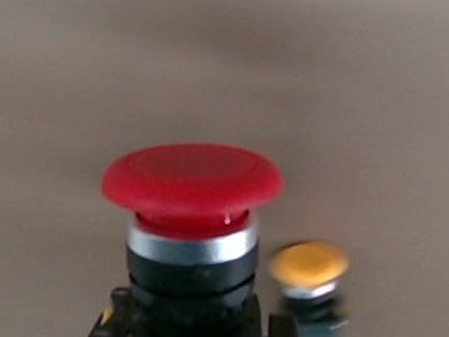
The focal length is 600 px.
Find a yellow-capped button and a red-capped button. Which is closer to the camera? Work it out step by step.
Yellow-capped button: pixel (306, 263), depth ≈ 35.9 cm
Red-capped button: pixel (190, 192), depth ≈ 13.3 cm
Comparison: 13.3 < 35.9
Closer to the camera: red-capped button
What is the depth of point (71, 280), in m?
0.39
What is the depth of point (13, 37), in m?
0.34
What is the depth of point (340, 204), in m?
0.37
